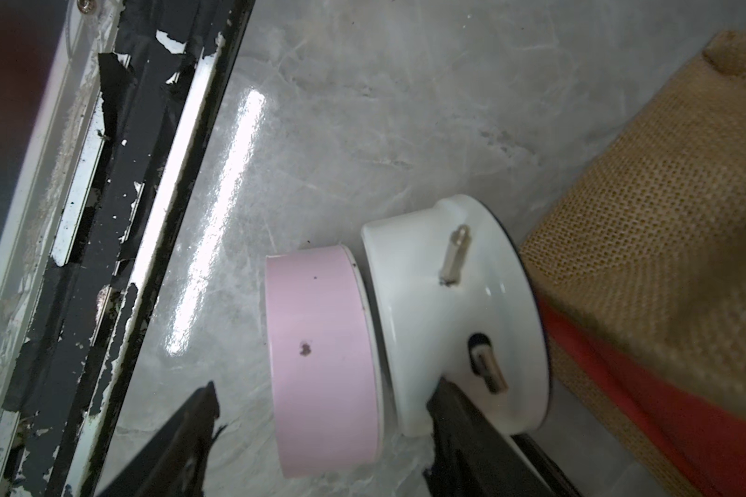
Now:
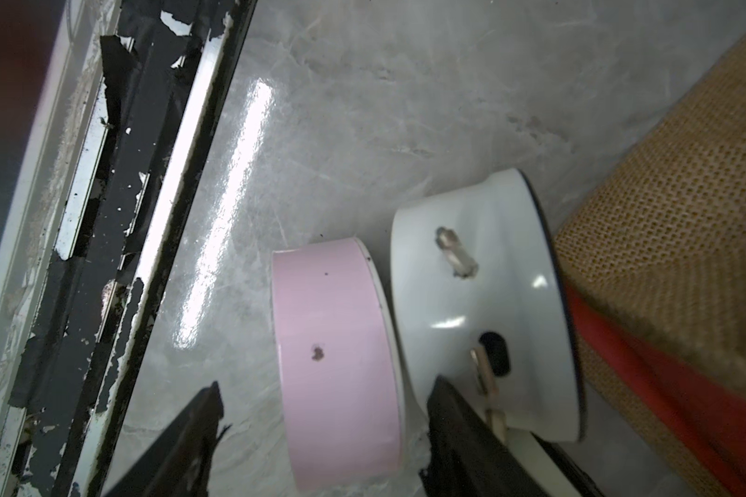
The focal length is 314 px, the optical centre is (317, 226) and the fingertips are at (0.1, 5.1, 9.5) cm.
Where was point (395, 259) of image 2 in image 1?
[375, 264]
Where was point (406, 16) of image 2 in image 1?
[386, 38]
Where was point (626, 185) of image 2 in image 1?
[586, 195]
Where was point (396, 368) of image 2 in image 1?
[376, 364]
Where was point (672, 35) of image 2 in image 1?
[626, 59]
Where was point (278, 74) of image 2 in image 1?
[267, 91]
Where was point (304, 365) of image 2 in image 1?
[293, 360]
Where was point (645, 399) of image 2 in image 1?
[607, 392]
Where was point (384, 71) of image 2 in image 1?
[366, 89]
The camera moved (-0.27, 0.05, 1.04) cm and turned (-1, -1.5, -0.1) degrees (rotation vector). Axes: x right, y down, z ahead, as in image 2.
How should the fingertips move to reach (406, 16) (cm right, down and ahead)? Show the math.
Same point in image 1: (386, 38)
Lens distortion: small
Without the rotation = (386, 38) rotated by (1, 1.5, 0.1) degrees = (396, 29)
Disparity in y = 29 - 16 = 13 px
Pixels from centre = 29 - 226 = -197 px
Depth = (focal length × move down - pixels from centre × move ahead) / disparity = (314 × 0.05 - (-197) × 1.04) / 13 = (15.7 - (-204.88)) / 13 = 220.58 / 13 = 17.0 cm
Right of the camera ≈ 4.8 cm
Down from the camera ≈ -10.6 cm
Offset = (right, down, depth) - fingertips = (4.8, -10.6, 17.0) - (0.1, 5.1, 9.5) = (4.7, -15.7, 7.5) cm
Between the fingers? no
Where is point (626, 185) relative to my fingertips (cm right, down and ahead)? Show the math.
Same point in image 1: (586, 195)
Lens distortion: small
Without the rotation = (586, 195) rotated by (1, 1.5, 0.1) degrees = (601, 189)
Disparity in x = 601 - 626 = -25 px
Pixels from centre = 601 - 317 = 284 px
Depth = (focal length × move right - pixels from centre × move ahead) / disparity = (314 × (-0.27) - 284 × 1.04) / (-25) = (-84.78 - 295.36) / (-25) = -380.14 / (-25) = 15.2 cm
Right of the camera ≈ 15.0 cm
Down from the camera ≈ -1.8 cm
Offset = (right, down, depth) - fingertips = (15.0, -1.8, 15.2) - (0.1, 5.1, 9.5) = (14.9, -6.9, 5.7) cm
Between the fingers? no
